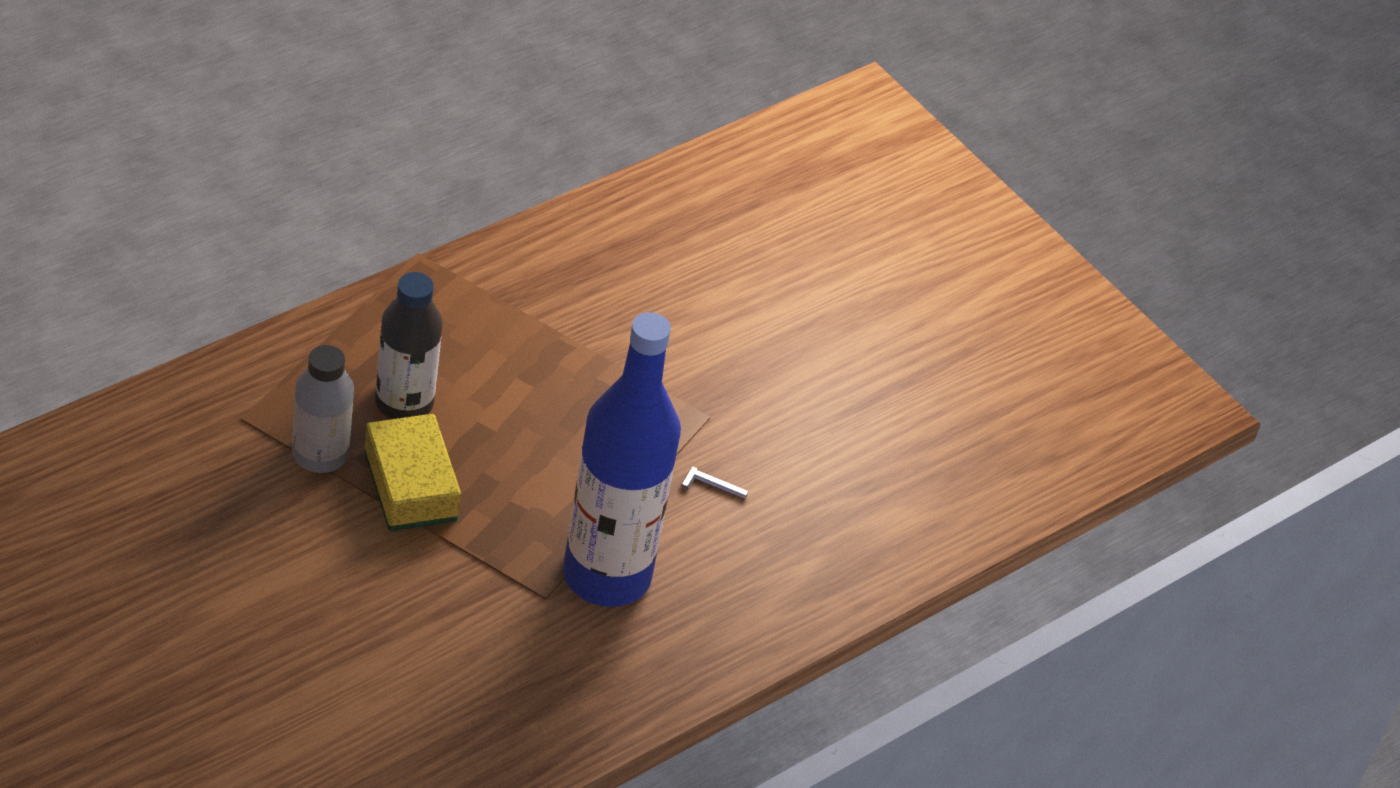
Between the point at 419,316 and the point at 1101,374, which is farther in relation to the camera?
the point at 1101,374

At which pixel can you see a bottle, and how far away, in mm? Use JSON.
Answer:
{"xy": [624, 476], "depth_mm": 2513}

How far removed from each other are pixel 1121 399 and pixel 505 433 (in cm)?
57.1

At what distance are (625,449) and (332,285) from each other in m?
1.356

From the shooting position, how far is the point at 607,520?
255.5 centimetres

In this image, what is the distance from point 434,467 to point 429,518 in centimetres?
4.3

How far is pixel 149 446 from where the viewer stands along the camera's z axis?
8.818 ft

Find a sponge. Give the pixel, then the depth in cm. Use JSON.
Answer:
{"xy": [412, 472], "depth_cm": 265.4}

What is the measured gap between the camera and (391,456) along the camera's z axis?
2.663 meters

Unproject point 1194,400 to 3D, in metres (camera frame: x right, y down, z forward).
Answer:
(0.454, 0.006, 2.893)

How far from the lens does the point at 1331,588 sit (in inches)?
101.10

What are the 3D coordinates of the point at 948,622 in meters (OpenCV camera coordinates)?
(0.281, 0.258, 3.560)

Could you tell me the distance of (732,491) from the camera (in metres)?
2.736

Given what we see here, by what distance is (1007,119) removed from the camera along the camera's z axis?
4153 mm

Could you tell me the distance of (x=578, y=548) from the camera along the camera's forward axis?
260.1 centimetres

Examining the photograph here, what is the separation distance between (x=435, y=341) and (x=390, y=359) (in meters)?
0.043

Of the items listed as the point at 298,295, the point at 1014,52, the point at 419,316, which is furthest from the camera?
the point at 1014,52

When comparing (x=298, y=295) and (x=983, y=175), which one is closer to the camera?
(x=983, y=175)

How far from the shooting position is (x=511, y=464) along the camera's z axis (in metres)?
2.726
